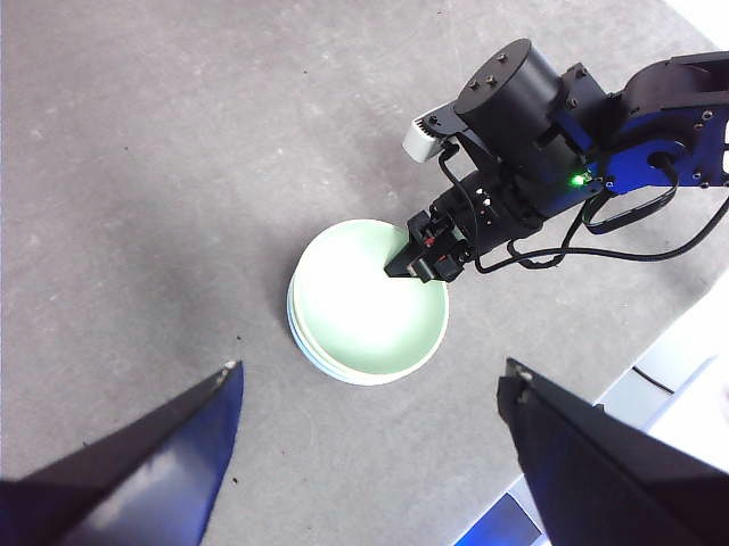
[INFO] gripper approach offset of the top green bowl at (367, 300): 12.9 inches
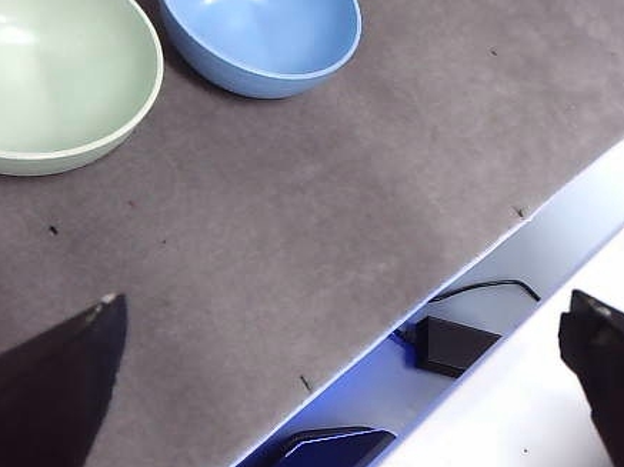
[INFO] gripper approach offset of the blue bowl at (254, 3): 14.9 inches
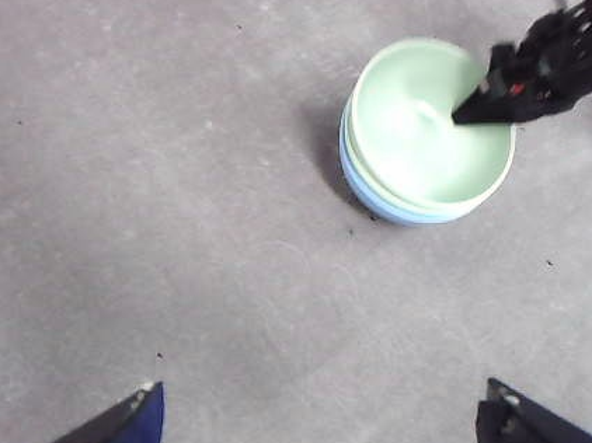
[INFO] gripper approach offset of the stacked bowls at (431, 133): 17.3 inches
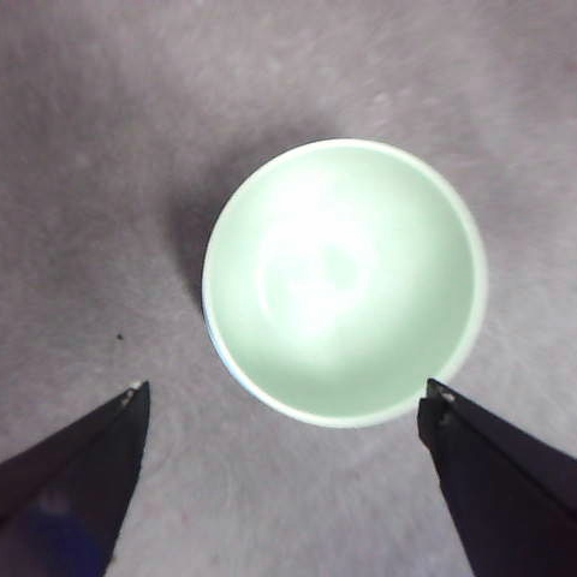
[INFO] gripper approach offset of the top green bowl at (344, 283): 8.3 inches
